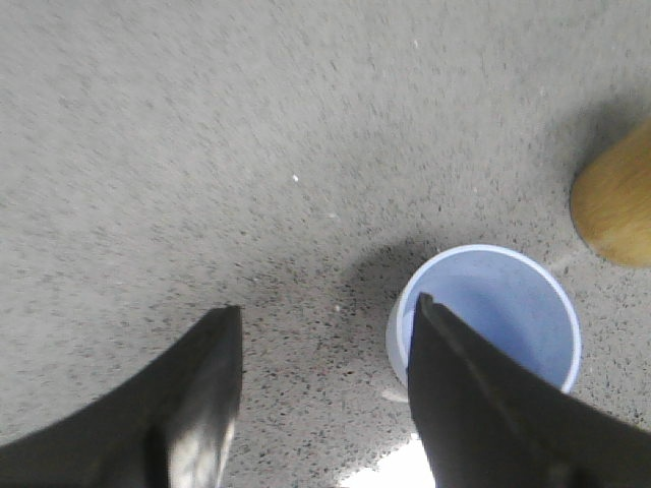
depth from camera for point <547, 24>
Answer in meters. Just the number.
0.386
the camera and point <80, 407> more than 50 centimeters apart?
no
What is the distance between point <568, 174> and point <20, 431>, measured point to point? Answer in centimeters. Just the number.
38.4
